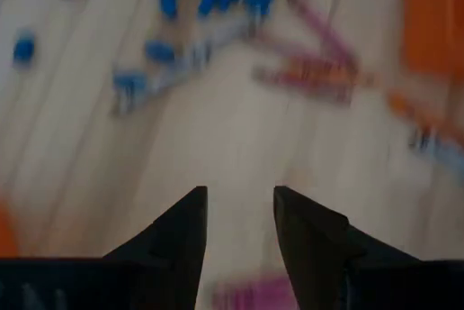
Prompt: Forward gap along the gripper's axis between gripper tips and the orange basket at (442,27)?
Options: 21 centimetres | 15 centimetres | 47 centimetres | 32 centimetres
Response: 15 centimetres

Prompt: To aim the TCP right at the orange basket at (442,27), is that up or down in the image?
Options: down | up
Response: up

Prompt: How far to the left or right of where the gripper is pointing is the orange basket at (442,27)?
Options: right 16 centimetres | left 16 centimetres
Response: right 16 centimetres

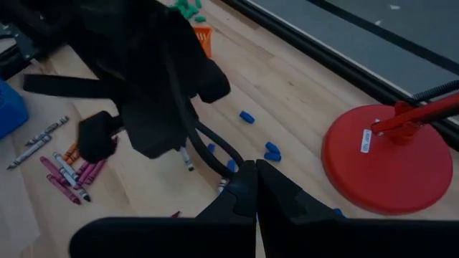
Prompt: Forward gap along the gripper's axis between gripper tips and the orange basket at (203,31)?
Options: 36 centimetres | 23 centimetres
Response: 36 centimetres

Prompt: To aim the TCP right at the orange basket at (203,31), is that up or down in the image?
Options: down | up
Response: up

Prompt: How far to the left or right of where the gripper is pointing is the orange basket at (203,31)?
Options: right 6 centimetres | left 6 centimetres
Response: left 6 centimetres

